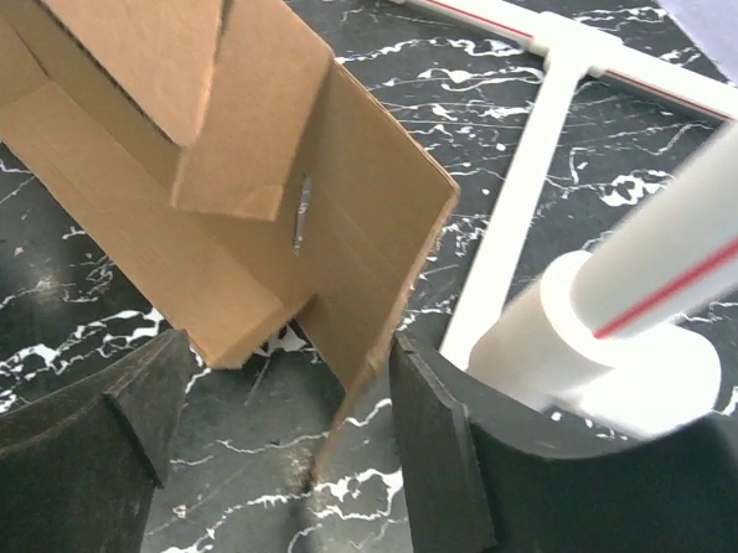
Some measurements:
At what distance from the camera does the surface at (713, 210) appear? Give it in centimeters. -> 10
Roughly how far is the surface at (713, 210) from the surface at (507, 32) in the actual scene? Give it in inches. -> 17
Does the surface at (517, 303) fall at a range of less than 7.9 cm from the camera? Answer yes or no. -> No.
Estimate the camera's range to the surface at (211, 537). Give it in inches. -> 10
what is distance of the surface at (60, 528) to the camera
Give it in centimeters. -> 7
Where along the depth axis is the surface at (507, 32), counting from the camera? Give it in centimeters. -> 48
